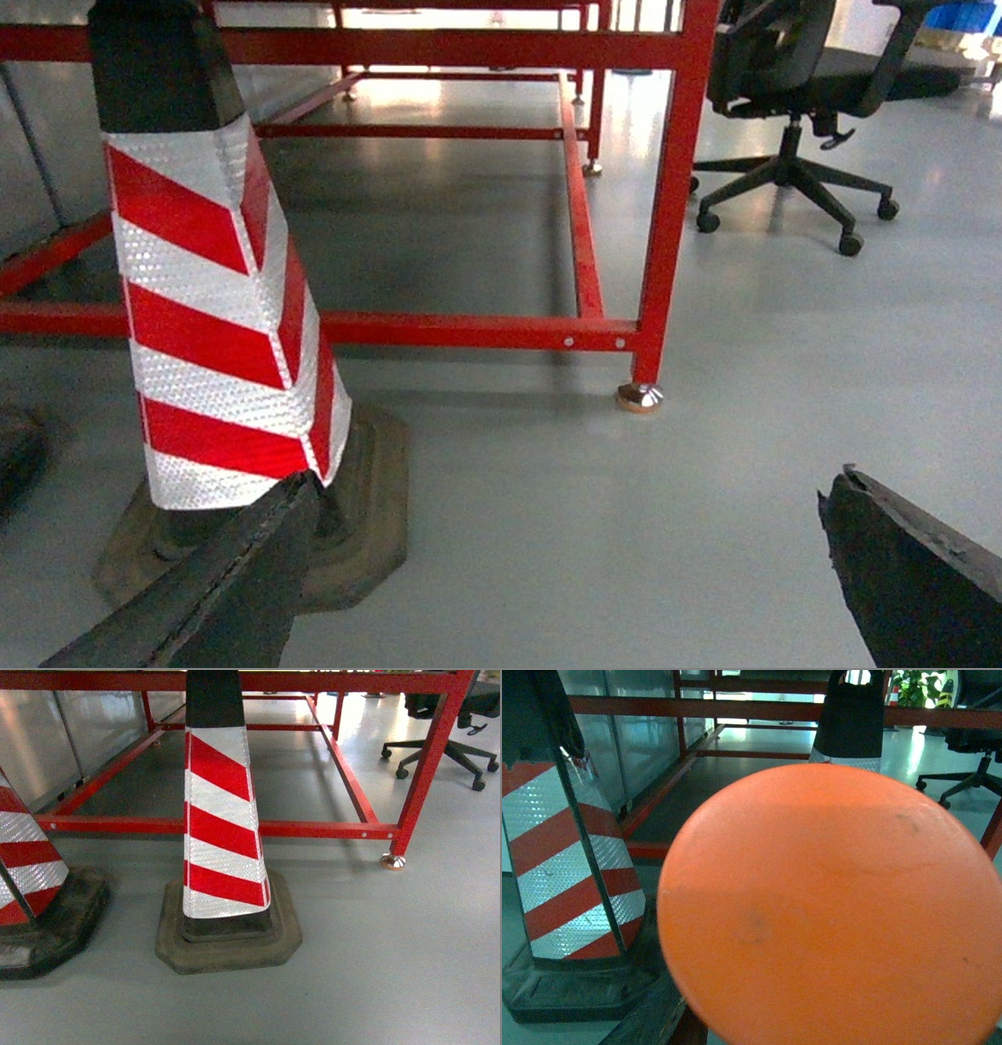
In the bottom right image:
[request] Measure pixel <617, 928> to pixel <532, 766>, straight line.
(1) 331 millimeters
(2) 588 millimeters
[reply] (1)
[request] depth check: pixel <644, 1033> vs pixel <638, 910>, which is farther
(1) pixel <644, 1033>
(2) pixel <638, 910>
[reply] (2)
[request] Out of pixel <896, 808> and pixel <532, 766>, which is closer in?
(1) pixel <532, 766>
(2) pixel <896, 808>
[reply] (2)
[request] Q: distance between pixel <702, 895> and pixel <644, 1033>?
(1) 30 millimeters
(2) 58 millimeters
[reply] (1)
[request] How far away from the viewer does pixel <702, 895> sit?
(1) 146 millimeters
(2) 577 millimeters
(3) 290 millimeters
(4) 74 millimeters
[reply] (4)
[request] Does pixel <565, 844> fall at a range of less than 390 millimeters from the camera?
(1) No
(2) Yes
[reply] (1)
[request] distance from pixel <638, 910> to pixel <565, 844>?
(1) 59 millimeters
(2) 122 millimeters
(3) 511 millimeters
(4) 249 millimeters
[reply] (4)
